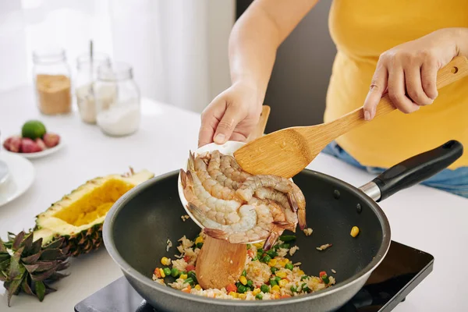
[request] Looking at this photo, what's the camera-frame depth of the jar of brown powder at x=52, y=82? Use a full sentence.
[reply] The estimated depth of the jar of brown powder at x=52, y=82 from the camera is 1570 mm.
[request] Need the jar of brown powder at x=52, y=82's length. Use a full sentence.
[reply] Measured end to end, the jar of brown powder at x=52, y=82 is approximately 121 mm.
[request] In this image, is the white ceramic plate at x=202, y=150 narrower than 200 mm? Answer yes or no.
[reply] yes
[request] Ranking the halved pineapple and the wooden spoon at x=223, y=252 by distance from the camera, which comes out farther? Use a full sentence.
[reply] Of the halved pineapple and the wooden spoon at x=223, y=252, the more distant from the viewpoint is the halved pineapple.
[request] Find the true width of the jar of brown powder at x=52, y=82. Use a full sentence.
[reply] For the jar of brown powder at x=52, y=82, the width is 68 mm.
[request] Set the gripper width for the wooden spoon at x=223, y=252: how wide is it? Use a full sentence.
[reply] To fit around the wooden spoon at x=223, y=252, the fingers should spread 54 mm.
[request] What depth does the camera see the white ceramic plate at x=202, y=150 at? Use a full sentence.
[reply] The white ceramic plate at x=202, y=150 has a depth from the camera of 1065 mm.
